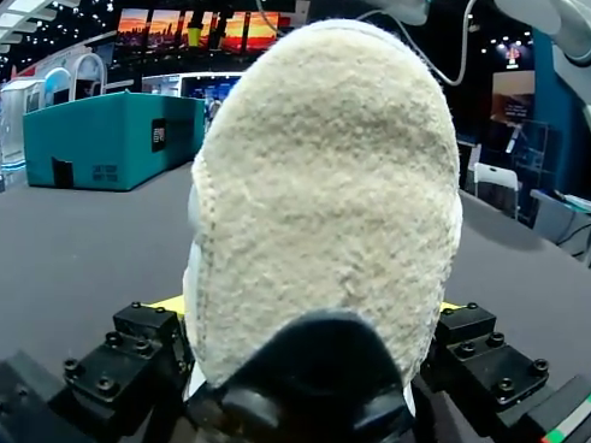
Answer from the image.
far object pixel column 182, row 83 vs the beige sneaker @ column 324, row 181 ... pixel column 182, row 83
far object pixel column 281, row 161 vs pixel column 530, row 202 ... pixel column 530, row 202
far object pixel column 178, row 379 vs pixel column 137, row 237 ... pixel column 137, row 237
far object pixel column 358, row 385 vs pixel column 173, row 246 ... pixel column 173, row 246
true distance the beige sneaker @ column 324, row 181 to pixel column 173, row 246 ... 186 millimeters
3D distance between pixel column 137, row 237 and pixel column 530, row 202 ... 2335 millimeters
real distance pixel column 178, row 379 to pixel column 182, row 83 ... 5907 millimeters
